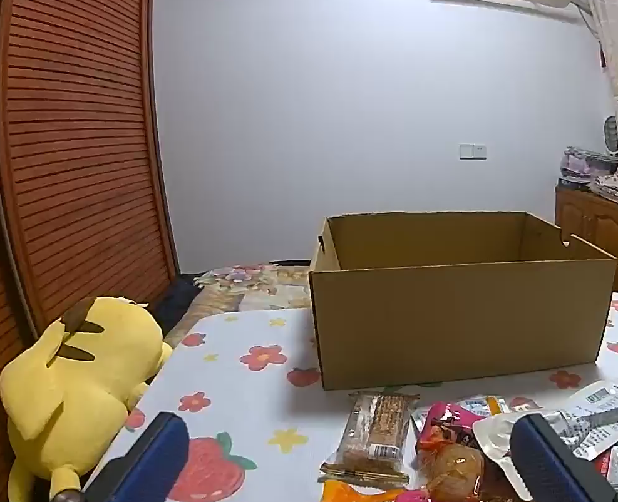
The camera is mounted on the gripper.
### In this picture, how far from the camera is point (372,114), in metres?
2.055

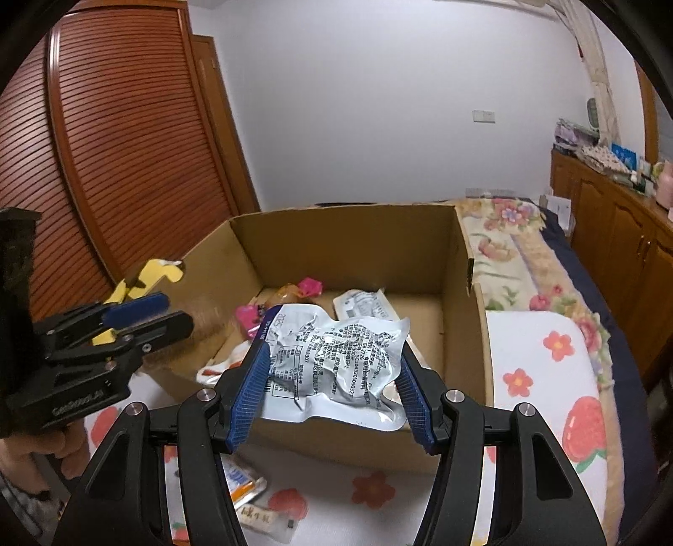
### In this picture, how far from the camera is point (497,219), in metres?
0.933

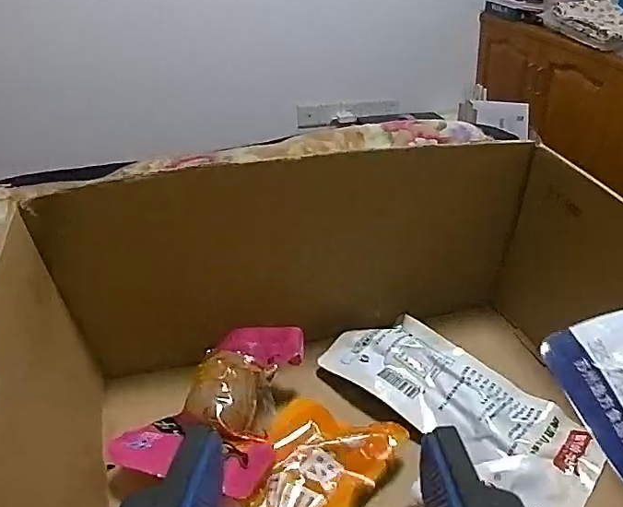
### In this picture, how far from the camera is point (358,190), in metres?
0.308

